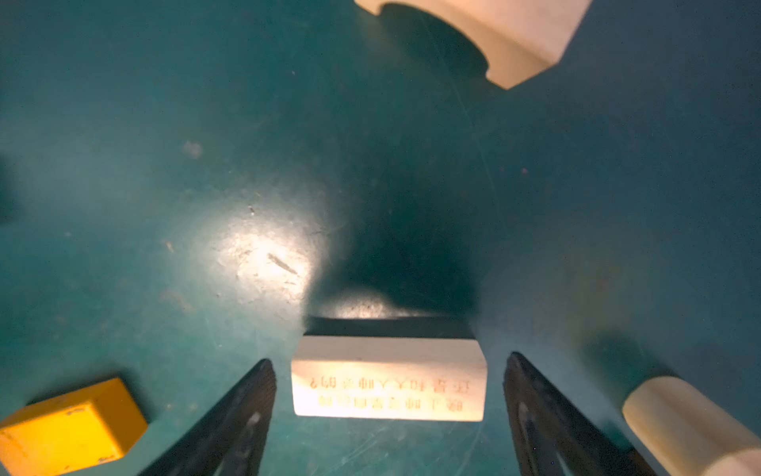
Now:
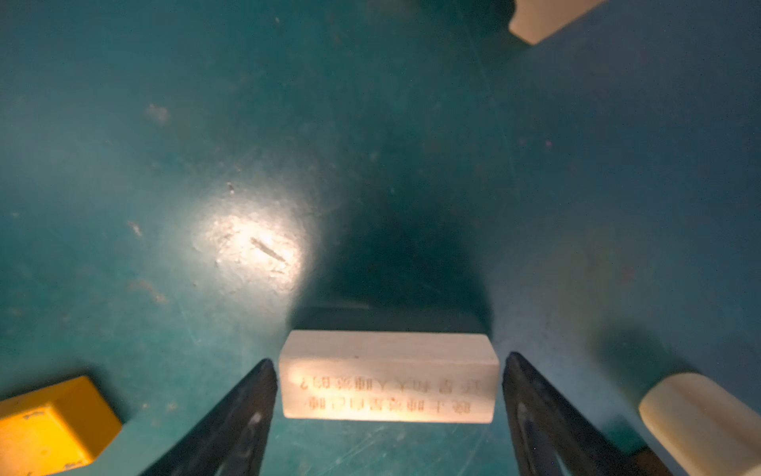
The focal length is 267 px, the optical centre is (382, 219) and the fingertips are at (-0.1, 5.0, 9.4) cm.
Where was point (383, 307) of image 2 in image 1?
[384, 315]
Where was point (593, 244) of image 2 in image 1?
[570, 257]
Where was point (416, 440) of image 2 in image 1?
[415, 440]
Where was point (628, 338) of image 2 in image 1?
[608, 344]
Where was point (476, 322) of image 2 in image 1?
[467, 328]
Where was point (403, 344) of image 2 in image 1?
[401, 347]
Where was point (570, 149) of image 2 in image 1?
[544, 175]
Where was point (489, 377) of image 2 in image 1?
[478, 378]
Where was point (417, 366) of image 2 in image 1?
[413, 367]
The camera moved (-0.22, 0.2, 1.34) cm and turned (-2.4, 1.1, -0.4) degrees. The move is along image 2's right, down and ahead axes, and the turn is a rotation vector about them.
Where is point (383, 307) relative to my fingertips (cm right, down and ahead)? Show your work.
Match in image 1: (384, 315)
Lens distortion: small
Corrected for the turn = (384, 315) rotated by (2.4, -1.1, 0.4) degrees = (378, 303)
Parallax in x = 378 − 383 = -5 px, too small to triangulate
Estimated depth ≈ 10.1 cm
Right of the camera ≈ 0.0 cm
Down from the camera ≈ 3.1 cm
From the fingertips = (right, down, depth) − fingertips = (0.0, 3.1, 10.1) − (-0.1, 5.0, 9.4) = (0.1, -1.9, 0.7) cm
Would closing now pinch that exact spot? maybe
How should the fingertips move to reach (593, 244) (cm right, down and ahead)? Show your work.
Match in image 1: (570, 257)
Lens distortion: small
Corrected for the turn = (570, 257) rotated by (2.4, -1.1, 0.4) degrees = (561, 246)
Parallax in x = 561 − 593 = -32 px
Pixels from centre = 561 − 382 = 179 px
Depth = (focal length × move right − pixels from centre × move ahead) ÷ parallax = (267 × (-0.22) − 179 × 1.34) ÷ (-32) = (-58.74 − 239.86) ÷ (-32) = -298.6 ÷ (-32) = 9.3 cm
Right of the camera = (x − centre x) × depth ÷ focal length = (593 − 382) × 9.3 ÷ 267 = 7.3 cm
Down from the camera = (y − centre y) × depth ÷ focal length = (244 − 219) × 9.3 ÷ 267 = 0.9 cm
From the fingertips = (right, down, depth) − fingertips = (7.3, 0.9, 9.3) − (-0.1, 5.0, 9.4) = (7.4, -4.1, -0.1) cm
Would closing now pinch that exact spot? no
